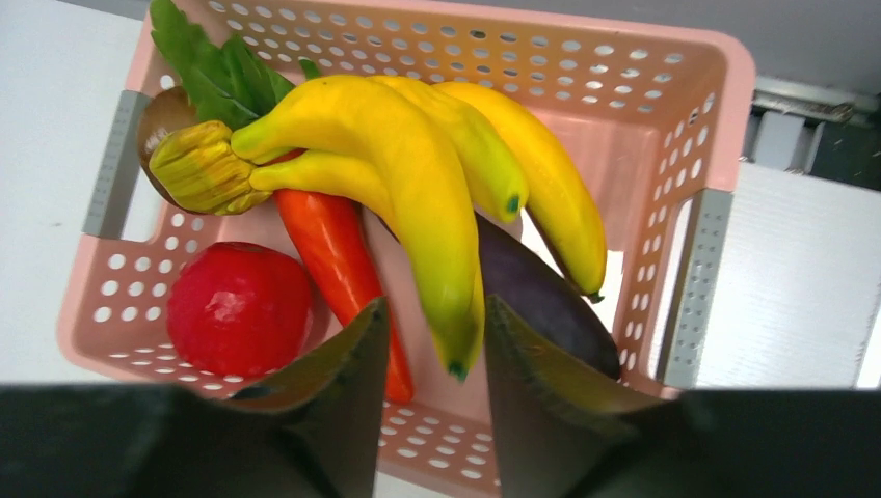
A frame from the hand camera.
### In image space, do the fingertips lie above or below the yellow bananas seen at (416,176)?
The fingertips appear below the yellow bananas seen at (416,176) in the image.

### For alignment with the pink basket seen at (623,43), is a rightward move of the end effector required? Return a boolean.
true

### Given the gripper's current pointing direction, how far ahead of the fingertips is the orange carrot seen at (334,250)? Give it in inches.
Close to 3.1 inches.

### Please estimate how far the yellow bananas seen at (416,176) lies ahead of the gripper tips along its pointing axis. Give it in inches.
I'd say 1.7 inches.

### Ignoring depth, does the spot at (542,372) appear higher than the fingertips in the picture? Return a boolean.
False.

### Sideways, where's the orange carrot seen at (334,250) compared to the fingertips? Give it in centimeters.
Estimate: 5.4 centimeters left.

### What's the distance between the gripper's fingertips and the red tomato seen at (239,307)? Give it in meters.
About 0.126 meters straight-line.

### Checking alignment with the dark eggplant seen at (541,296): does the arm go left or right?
Right for the dark eggplant seen at (541,296).

